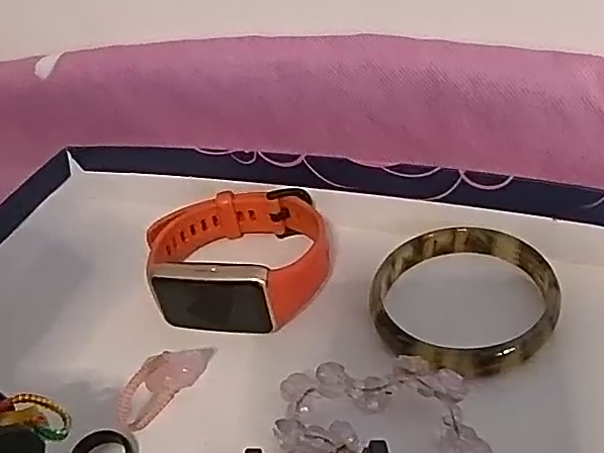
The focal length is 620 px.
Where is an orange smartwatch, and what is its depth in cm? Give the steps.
Location: (207, 296)
Edges: (147, 265), (329, 259)
Size in the image = sqrt((329 - 147)**2 + (265 - 259)**2) = 182 px
Real size ~ 6.1 cm
Depth = focal length * real size / size in the image = 620 * 6.1 / 182 = 20.8 cm
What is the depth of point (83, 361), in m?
0.212
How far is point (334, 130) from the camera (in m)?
0.293
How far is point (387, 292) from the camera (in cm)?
20.7
